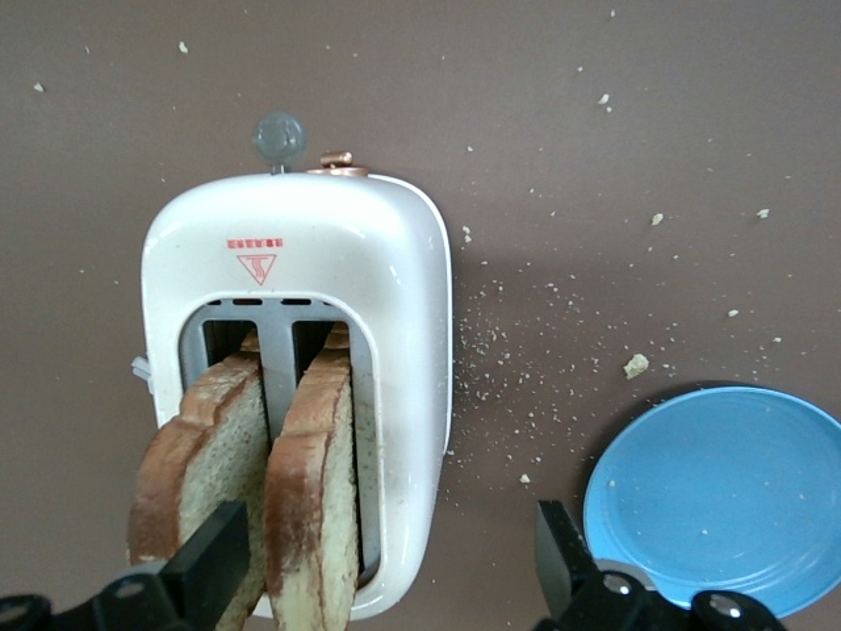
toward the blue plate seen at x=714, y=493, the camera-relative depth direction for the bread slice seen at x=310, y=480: farther
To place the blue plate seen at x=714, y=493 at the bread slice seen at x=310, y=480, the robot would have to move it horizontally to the left in the image.
